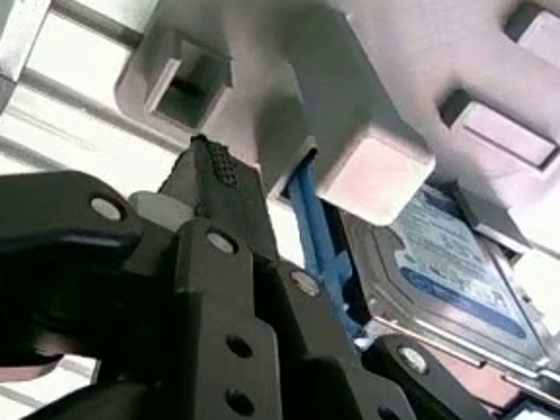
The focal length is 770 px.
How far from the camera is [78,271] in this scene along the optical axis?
107 millimetres

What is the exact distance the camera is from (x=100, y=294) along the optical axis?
110mm

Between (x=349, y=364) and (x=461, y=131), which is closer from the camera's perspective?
(x=349, y=364)

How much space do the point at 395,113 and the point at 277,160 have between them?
0.116 metres

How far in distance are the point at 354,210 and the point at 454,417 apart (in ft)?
0.441

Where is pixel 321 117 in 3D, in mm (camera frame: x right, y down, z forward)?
(14, -32, 279)

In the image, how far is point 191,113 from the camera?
34.1 cm

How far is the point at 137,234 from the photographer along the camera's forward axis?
116 mm

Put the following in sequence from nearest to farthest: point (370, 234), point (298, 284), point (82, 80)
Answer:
point (298, 284) < point (370, 234) < point (82, 80)

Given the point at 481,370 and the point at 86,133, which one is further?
the point at 86,133

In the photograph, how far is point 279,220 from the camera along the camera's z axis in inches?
16.27

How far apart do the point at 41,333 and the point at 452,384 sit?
6.4 centimetres

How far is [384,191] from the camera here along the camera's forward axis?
24.4 centimetres

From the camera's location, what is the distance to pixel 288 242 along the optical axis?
420 mm

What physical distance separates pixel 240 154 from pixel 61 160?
0.299ft

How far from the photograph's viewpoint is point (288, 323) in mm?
118

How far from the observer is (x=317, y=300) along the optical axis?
129 mm

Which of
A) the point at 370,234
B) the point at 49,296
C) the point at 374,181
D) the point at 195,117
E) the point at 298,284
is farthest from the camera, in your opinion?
the point at 195,117

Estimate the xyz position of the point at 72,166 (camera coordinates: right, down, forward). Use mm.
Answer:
(-106, -23, 386)

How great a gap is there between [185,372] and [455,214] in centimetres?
30.9

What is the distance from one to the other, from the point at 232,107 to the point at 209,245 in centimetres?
26.0

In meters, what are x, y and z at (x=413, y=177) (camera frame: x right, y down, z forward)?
(0.039, -0.010, 0.242)

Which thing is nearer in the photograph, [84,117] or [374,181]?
[374,181]
